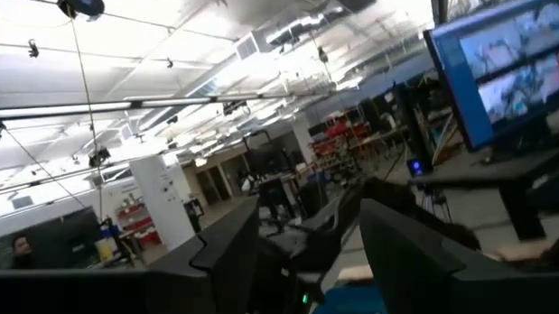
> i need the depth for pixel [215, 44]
389.2 centimetres
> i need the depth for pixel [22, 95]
305.6 centimetres
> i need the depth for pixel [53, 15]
238.5 centimetres
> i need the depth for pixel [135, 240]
518.7 centimetres
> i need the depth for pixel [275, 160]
488.1 centimetres
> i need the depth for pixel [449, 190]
106.0 centimetres
